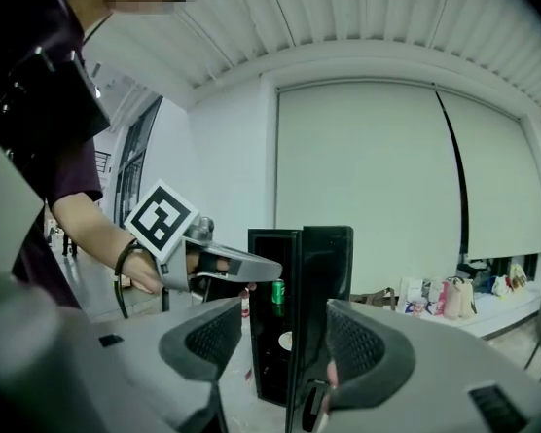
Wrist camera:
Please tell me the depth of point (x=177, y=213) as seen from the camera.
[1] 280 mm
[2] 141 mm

[2]

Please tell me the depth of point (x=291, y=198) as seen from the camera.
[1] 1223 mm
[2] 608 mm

[1]

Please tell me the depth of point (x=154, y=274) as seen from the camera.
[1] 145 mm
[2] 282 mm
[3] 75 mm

[1]

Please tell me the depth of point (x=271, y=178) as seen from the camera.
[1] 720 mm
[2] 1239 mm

[2]

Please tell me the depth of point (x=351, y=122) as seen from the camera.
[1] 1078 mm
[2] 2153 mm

[1]

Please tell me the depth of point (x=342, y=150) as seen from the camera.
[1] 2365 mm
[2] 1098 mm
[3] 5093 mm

[2]

